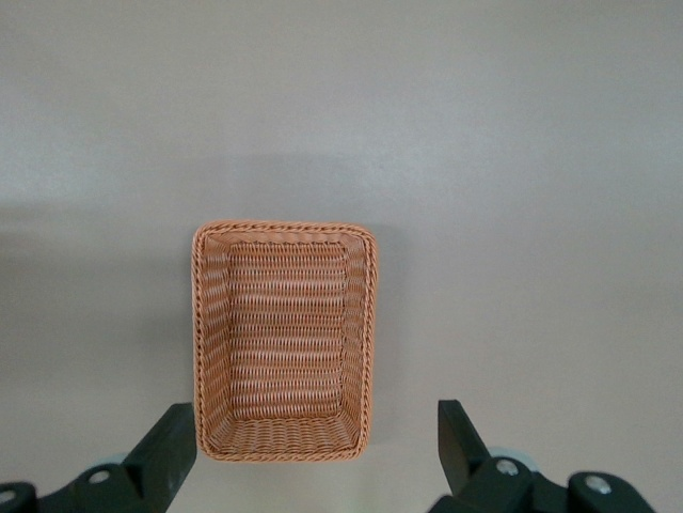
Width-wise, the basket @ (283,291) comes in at 24cm.
